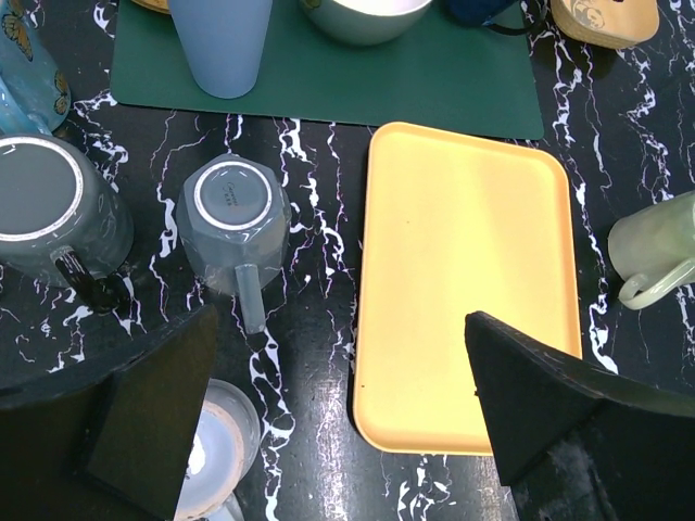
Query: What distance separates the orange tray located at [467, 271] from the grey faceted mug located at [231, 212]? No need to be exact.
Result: 24 cm.
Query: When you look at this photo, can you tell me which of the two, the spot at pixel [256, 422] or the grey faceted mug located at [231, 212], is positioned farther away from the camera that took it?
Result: The spot at pixel [256, 422].
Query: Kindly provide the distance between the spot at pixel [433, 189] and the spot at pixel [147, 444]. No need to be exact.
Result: 37 cm.
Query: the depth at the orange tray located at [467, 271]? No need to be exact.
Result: 41 cm.
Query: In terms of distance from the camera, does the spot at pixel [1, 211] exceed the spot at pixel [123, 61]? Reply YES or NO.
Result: NO.
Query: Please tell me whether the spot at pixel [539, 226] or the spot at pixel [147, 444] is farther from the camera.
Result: The spot at pixel [539, 226].
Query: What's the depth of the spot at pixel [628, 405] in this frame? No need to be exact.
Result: 7 cm.
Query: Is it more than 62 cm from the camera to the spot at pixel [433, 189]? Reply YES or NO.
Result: NO.
